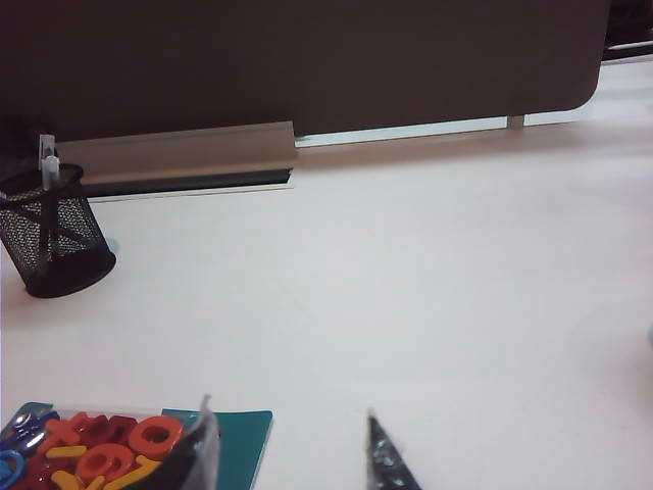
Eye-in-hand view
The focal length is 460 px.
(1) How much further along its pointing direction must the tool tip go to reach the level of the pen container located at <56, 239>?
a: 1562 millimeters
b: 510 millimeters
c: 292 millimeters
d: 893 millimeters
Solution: c
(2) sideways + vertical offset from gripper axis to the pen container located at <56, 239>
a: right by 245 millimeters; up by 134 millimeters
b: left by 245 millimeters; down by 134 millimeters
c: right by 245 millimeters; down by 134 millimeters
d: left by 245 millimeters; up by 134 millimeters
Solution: b
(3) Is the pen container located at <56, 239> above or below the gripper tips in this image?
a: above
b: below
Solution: a
